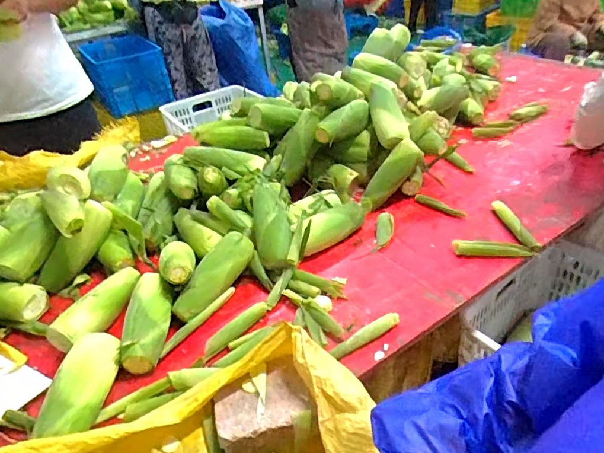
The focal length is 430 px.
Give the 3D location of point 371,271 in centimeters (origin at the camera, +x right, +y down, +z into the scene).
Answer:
(14.0, 8.9, 85.2)

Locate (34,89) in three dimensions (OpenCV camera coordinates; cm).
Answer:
(-87.5, -45.2, 149.3)

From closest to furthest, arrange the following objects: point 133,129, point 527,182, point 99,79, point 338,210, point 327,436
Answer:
point 327,436 → point 338,210 → point 527,182 → point 133,129 → point 99,79

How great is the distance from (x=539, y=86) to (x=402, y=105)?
619 mm

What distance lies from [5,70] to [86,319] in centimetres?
109.9

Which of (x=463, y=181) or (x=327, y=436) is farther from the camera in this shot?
(x=463, y=181)

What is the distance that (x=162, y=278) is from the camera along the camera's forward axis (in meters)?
0.799

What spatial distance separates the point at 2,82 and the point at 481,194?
4.924 feet

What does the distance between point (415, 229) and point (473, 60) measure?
1.001 m

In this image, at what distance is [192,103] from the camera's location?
6.798 feet

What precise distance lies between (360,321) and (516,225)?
44.9cm

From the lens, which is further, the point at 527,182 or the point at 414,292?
the point at 527,182

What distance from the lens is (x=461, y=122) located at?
127.3 cm

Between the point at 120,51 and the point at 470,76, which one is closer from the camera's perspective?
the point at 470,76

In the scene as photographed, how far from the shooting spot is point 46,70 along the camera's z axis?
4.907 ft

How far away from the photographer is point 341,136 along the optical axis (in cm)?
102.3

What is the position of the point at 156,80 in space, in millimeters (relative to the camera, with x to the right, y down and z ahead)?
(-835, -841, 2569)

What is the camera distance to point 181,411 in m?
0.585

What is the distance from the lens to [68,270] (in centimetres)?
90.7

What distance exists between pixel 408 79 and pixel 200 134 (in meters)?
0.578

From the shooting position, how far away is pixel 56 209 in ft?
2.769

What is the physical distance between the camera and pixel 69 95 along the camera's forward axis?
1554 mm

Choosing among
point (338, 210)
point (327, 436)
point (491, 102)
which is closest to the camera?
point (327, 436)
